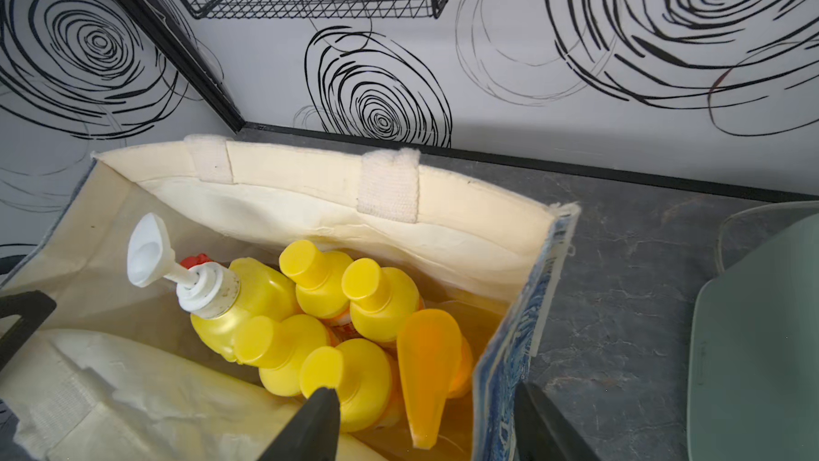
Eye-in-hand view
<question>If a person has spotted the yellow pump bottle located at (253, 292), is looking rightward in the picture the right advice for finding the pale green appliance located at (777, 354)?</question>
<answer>yes</answer>
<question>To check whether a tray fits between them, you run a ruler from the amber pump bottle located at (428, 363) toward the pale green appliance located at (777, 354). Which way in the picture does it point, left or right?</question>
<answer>right</answer>
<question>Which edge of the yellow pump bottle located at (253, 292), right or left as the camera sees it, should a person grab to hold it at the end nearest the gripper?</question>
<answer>right</answer>
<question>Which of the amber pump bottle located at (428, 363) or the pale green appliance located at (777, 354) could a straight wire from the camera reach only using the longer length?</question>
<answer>the pale green appliance</answer>
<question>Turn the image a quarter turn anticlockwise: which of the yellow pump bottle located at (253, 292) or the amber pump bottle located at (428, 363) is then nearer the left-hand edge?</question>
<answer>the yellow pump bottle</answer>
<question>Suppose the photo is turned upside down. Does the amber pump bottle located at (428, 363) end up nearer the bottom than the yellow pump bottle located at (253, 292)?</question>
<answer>no</answer>
